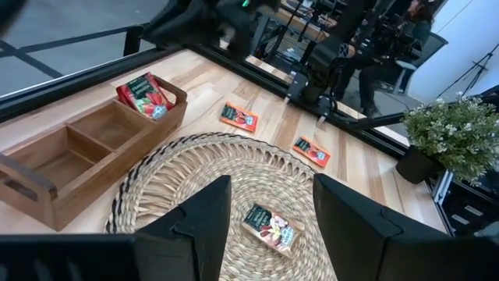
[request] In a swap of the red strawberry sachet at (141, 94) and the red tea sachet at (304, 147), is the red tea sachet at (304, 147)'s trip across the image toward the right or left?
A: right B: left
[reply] B: left
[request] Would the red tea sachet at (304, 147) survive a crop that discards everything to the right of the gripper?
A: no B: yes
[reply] A: no
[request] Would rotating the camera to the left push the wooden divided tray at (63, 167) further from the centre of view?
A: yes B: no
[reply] B: no
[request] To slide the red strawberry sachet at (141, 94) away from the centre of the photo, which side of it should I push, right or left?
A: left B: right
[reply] B: right
